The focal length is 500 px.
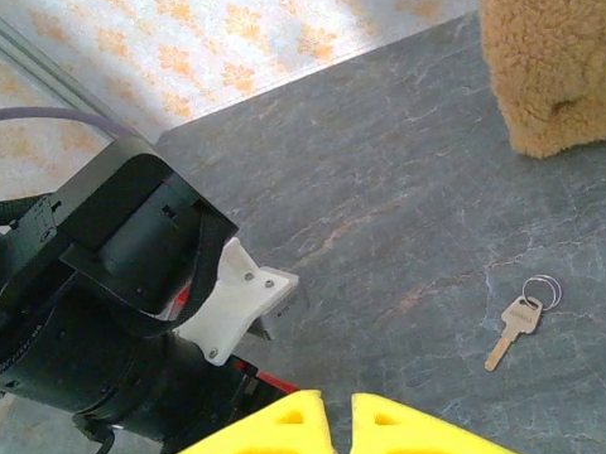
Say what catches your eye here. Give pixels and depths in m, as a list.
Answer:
- small brass key (516, 329): 0.290 m

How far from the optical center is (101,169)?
0.226 meters

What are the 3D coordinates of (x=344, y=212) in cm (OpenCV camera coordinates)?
(3.8, -1.3, 45.6)

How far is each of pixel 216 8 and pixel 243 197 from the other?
241mm

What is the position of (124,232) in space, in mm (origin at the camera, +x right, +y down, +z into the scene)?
(-77, 3, 222)

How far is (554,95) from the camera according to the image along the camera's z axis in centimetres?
29.1

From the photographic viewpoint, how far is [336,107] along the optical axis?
56.9 cm

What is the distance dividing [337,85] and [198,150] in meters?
0.244

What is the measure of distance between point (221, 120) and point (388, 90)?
0.304 m

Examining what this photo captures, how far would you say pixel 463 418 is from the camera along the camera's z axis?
0.930ft

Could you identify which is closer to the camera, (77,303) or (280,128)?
(77,303)

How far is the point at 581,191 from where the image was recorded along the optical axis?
1.040 feet

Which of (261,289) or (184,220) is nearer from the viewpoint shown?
(184,220)

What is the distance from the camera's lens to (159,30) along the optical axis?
26.67 inches

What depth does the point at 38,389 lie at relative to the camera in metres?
0.224

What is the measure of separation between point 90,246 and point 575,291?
264 mm

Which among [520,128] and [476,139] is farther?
[476,139]

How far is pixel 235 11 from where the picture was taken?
0.615m
